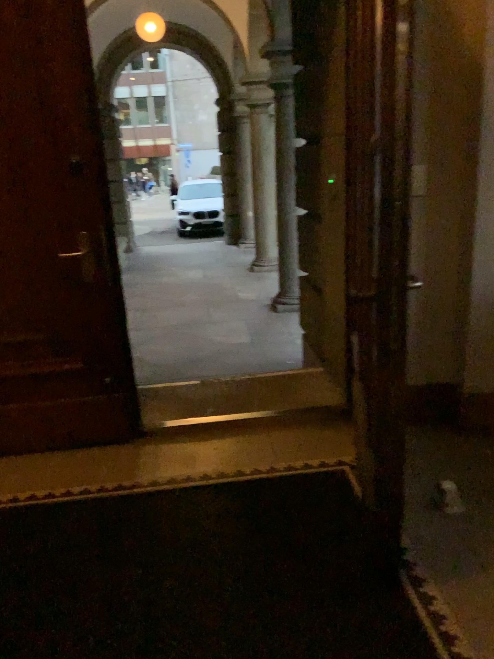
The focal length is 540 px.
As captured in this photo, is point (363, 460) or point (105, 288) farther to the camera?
point (105, 288)

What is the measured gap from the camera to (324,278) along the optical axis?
329cm

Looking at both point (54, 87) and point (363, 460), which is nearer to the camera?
point (363, 460)

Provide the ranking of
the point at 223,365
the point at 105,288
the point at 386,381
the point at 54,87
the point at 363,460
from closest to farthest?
the point at 386,381 < the point at 363,460 < the point at 54,87 < the point at 105,288 < the point at 223,365

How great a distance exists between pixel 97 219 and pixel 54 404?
99 centimetres

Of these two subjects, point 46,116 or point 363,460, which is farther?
point 46,116

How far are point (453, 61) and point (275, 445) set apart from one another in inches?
77.9

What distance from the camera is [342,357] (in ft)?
10.1

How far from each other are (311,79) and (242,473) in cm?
249

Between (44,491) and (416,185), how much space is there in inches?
89.6

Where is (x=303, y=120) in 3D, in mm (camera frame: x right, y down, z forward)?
(396, -1382, 3738)

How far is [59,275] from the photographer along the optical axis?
2.64m

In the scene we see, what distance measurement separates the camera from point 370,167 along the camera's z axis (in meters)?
1.52

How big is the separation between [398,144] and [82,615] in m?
1.76

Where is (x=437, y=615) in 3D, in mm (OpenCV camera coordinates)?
(602, 920, 1709)

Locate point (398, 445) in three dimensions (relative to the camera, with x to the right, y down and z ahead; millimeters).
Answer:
(491, 395, 1748)

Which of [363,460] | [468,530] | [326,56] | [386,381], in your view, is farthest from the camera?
[326,56]

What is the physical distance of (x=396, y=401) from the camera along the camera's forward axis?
65.8 inches

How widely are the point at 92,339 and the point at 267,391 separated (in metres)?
1.14

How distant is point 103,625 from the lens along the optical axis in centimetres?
175

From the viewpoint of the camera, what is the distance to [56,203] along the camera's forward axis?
2.54m

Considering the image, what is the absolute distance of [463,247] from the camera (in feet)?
8.81

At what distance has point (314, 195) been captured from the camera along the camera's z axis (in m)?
3.56
